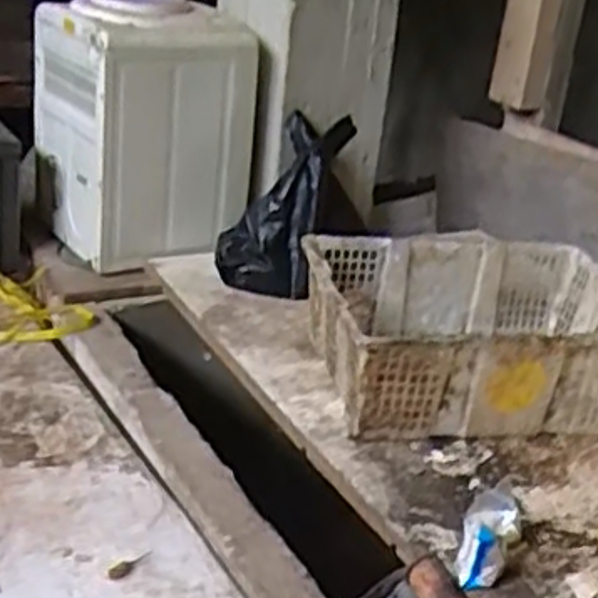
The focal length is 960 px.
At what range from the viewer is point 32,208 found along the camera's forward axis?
78.72 inches

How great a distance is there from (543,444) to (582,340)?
6.30 inches

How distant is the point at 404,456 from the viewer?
4.101 feet

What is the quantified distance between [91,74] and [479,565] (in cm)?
105.4

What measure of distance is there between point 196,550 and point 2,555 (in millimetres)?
211

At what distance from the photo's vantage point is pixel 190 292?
159.8 cm

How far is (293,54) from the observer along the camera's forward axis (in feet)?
5.788

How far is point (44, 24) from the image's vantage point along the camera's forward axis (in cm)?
179.9

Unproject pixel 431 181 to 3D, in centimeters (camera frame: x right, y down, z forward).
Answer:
(30.9, -27.4, 224.3)

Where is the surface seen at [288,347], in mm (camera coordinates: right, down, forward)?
(-15, 75, 1475)

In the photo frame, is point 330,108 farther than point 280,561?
Yes

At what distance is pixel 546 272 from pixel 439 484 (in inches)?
20.33

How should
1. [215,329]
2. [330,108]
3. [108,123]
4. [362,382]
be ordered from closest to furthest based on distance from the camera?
[362,382] → [215,329] → [108,123] → [330,108]

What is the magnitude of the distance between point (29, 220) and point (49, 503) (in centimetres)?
100.3

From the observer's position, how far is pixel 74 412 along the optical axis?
1.326m

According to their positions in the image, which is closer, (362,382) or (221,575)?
(221,575)

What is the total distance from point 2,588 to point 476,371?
24.97 inches

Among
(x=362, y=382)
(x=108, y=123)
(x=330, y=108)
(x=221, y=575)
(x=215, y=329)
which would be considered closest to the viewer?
(x=221, y=575)

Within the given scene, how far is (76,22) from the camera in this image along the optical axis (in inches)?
66.46

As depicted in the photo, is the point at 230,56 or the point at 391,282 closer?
the point at 391,282

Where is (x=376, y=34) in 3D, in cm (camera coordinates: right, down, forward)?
(14.3, -48.9, 178.0)

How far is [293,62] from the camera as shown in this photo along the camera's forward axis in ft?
5.840

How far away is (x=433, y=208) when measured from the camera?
87.94 inches
